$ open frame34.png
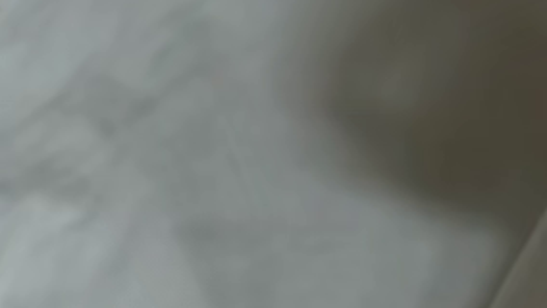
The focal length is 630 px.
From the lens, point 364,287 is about 17 cm away.
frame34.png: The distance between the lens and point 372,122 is 17 cm.
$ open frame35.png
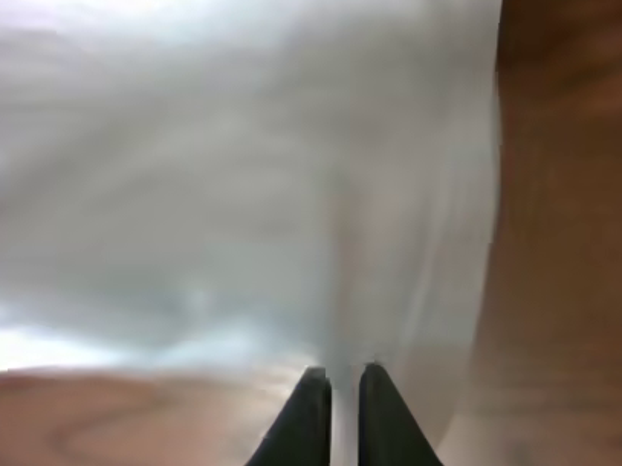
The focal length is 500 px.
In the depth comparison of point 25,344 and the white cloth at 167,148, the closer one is the white cloth at 167,148.
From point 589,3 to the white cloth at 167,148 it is 23 cm.
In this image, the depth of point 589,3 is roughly 22 cm.
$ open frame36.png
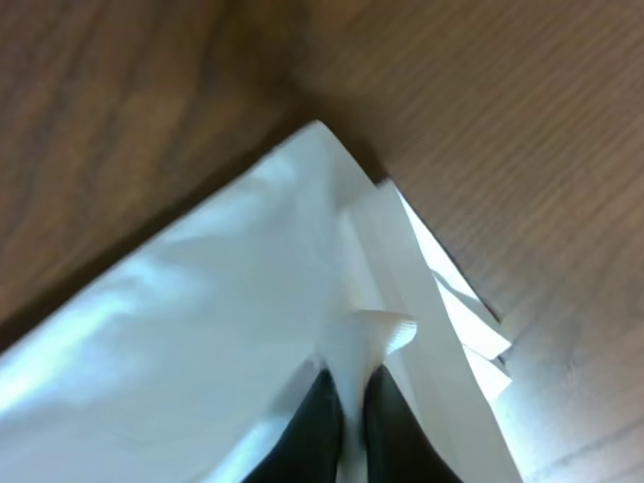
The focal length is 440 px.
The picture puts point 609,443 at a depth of 20 cm.
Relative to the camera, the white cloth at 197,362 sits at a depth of 19 cm.
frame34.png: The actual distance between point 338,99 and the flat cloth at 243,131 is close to 3 cm.
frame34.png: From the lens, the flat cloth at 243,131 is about 19 cm away.
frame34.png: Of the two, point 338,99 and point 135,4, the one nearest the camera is point 338,99.
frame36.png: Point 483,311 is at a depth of 18 cm.
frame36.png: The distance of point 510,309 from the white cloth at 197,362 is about 14 cm.
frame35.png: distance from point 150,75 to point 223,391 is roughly 20 cm
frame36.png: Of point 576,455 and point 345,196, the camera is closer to point 345,196.
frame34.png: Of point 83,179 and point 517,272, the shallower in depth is point 517,272.
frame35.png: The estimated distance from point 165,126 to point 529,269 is 21 cm.
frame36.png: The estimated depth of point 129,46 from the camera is 16 cm.
